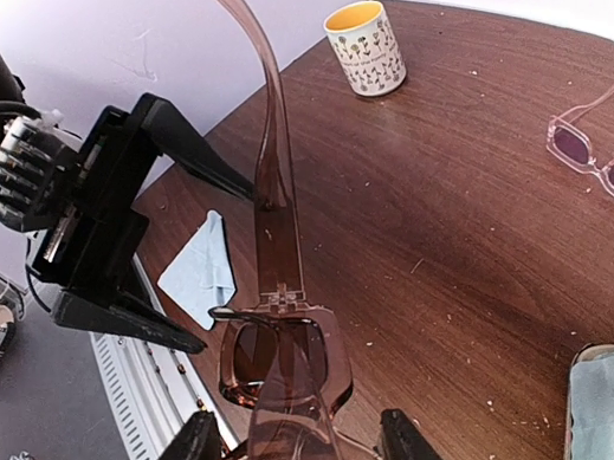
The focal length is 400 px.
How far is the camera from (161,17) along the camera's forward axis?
611mm

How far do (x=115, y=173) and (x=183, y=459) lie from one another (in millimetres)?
155

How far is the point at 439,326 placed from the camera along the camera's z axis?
0.335 meters

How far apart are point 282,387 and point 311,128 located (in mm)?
513

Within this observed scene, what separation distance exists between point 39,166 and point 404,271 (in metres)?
0.333

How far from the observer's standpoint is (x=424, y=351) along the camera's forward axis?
0.328 metres

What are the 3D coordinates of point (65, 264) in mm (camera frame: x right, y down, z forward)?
(-131, 20, 191)

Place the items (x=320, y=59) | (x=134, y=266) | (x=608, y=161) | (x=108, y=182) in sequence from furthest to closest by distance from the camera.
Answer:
(x=320, y=59)
(x=134, y=266)
(x=608, y=161)
(x=108, y=182)

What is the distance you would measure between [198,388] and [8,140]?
35.6 centimetres

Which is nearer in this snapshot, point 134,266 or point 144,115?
point 144,115

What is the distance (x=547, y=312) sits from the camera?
0.296 meters

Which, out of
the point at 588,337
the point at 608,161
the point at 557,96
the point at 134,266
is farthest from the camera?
the point at 134,266

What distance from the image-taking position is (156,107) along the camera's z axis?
18.5cm

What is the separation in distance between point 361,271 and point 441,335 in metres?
0.110

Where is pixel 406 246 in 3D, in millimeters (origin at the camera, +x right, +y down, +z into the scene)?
(100, 17, 397)

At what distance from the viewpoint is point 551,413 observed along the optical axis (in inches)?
9.81

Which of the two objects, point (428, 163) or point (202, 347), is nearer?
point (202, 347)

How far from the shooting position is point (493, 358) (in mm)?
296

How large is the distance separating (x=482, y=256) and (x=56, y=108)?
679 mm

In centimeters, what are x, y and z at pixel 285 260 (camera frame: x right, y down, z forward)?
(-0.9, 1.2, 16.2)

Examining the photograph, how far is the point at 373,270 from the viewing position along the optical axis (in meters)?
0.398

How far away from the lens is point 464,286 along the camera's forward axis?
1.135 ft

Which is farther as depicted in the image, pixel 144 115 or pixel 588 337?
pixel 588 337
